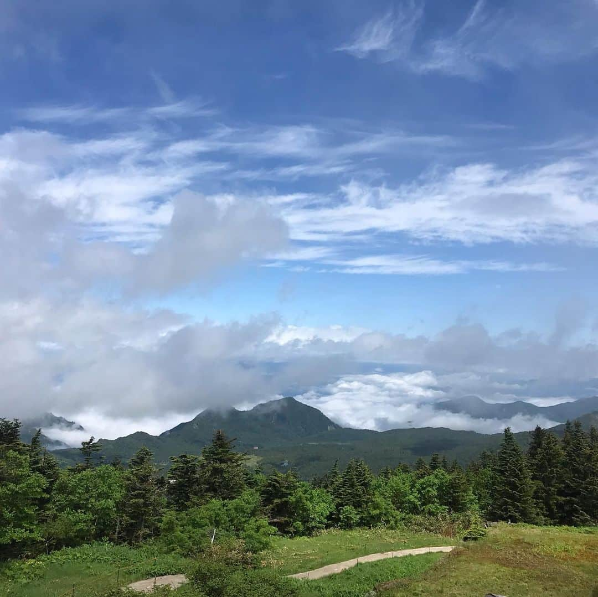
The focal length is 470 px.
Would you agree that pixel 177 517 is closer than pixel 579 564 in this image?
No

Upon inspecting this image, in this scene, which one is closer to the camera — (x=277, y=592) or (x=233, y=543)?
(x=277, y=592)

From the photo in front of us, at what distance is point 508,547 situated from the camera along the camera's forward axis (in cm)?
4147

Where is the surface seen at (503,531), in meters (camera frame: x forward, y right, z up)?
(48.97, 21.47, -24.46)

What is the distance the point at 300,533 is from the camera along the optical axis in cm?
6456

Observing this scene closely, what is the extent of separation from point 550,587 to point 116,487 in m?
43.2

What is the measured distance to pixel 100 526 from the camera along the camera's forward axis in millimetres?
52906

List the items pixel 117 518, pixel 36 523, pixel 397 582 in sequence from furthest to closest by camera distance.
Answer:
pixel 117 518 → pixel 36 523 → pixel 397 582

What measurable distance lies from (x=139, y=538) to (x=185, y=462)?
13.1 metres

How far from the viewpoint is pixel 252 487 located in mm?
73625

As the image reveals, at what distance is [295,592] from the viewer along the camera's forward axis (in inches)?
1091

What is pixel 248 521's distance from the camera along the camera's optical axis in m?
46.2

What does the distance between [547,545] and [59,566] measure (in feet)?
140

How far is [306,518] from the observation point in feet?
213

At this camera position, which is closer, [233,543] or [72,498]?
[233,543]

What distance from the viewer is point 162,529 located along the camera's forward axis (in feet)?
159

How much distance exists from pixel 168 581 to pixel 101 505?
1886 cm

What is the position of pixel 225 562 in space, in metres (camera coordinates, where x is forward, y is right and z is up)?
(33.50, -5.31, -18.96)

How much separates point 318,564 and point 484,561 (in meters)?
13.4

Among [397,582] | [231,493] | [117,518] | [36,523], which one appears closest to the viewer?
[397,582]

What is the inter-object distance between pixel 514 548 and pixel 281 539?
2822 cm

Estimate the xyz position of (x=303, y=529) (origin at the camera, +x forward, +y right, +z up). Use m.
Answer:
(64.19, 0.57, -31.83)

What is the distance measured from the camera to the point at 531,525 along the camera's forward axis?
58.0 meters
